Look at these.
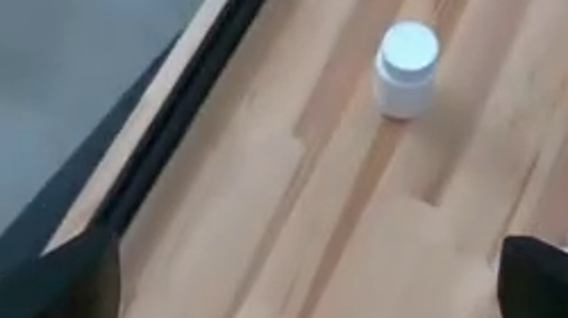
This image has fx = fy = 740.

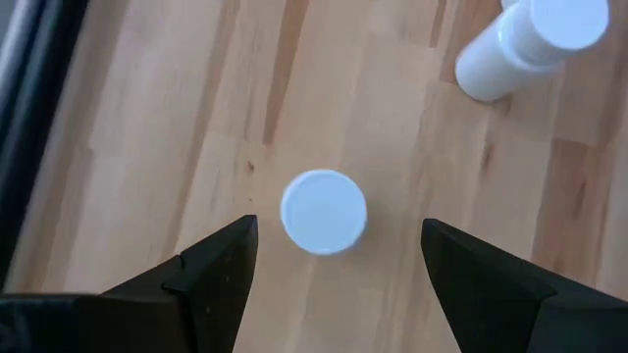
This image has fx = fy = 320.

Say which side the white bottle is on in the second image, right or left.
right
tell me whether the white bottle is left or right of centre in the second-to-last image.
right
